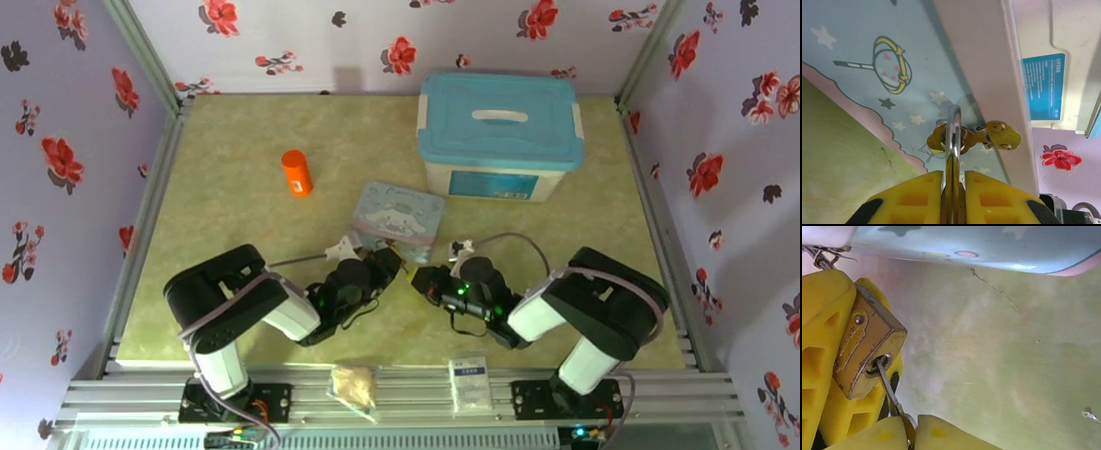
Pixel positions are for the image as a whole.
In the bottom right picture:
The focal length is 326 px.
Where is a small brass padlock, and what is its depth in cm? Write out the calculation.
Position in the image: (869, 347)
Edge pixels: (858, 399), (882, 304)
Apparent span = sqrt((882 - 858)^2 + (399 - 304)^2) = 98 px
True span ≈ 3.3 cm
Distance = focal length * true span / apparent span = 326 * 3.3 / 98 = 11.0 cm
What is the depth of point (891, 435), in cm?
7.9
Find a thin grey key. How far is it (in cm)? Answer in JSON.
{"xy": [888, 390], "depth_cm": 10.9}
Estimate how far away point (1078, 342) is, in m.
0.09
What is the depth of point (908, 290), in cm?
18.6
